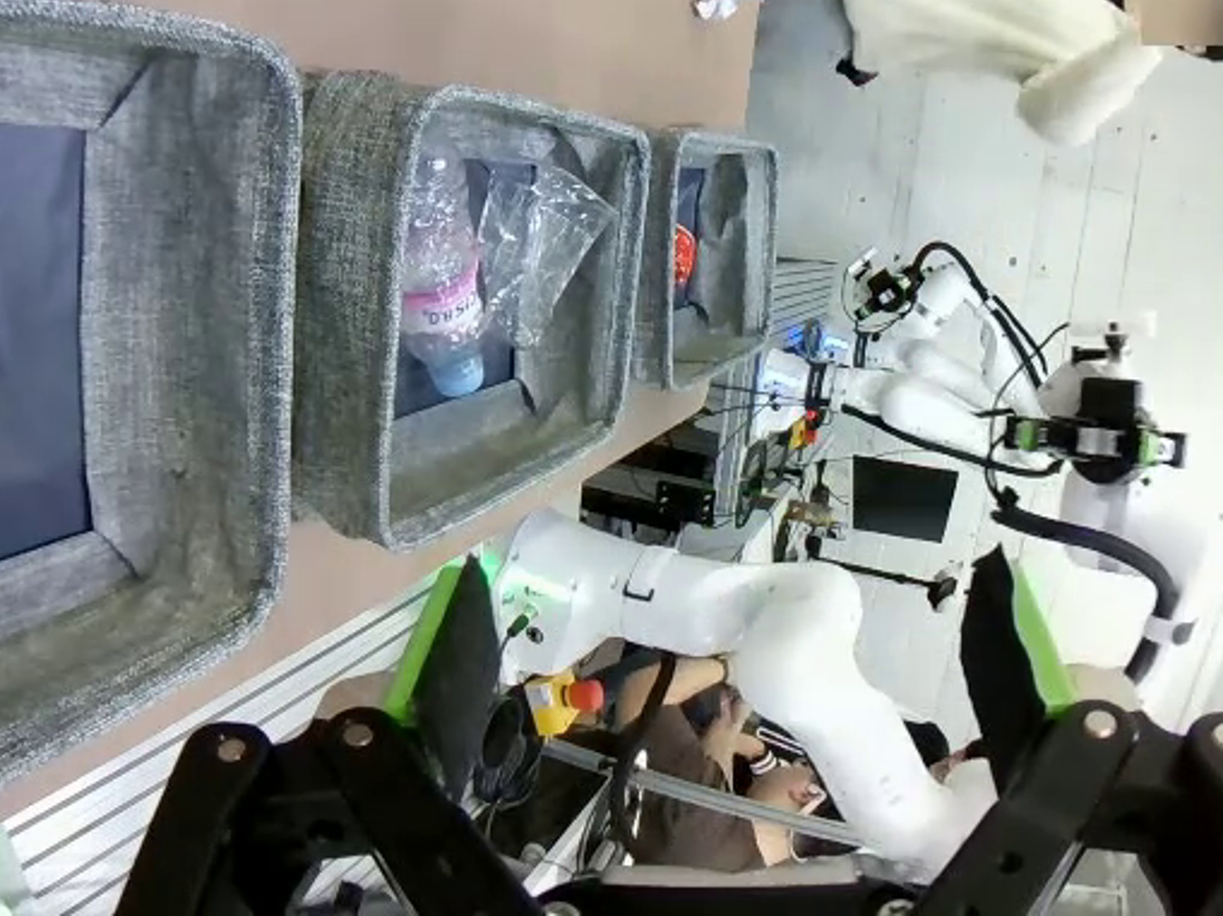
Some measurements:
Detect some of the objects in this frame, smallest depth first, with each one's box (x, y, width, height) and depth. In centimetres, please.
- clear plastic bottle: [401, 139, 82, 260], 44.9 cm
- gray fabric basket: [293, 72, 356, 479], 48.2 cm
- clear plastic bag: [481, 163, 137, 186], 56.3 cm
- gray fabric basket: [632, 130, 146, 259], 87.9 cm
- black monitor: [853, 457, 106, 86], 281.5 cm

